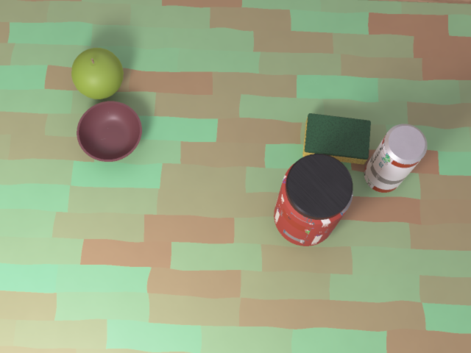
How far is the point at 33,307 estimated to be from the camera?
90.4 centimetres

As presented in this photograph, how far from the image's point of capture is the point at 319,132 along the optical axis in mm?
957

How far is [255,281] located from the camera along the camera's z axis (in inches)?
36.23

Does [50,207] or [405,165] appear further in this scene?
[50,207]

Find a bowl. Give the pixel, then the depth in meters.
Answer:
(109, 131), 0.976 meters

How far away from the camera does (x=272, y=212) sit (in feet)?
3.115

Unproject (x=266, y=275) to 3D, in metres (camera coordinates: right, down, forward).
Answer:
(0.041, 0.133, 0.923)

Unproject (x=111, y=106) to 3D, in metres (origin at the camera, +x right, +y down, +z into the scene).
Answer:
(-0.175, -0.099, 0.968)

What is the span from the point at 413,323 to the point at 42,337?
0.488 metres

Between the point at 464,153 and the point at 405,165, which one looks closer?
the point at 405,165

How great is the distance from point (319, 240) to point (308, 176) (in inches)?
5.38

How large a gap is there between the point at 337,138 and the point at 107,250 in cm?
35.1

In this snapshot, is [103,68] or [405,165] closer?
[405,165]

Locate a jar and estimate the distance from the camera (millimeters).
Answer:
(313, 199), 796 millimeters

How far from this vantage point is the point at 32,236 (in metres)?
0.932

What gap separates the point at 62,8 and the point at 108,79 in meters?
0.177

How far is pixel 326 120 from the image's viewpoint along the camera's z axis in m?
0.962

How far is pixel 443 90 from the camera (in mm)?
1011

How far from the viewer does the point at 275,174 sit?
38.03 inches
